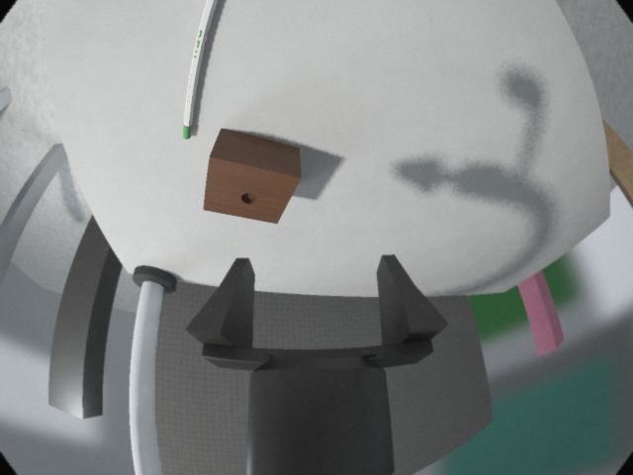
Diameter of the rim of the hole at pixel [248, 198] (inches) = 0.5
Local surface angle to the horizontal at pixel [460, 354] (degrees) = 90
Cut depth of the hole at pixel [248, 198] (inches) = 0.2
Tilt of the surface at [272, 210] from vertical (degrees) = 90
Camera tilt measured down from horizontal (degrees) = 33
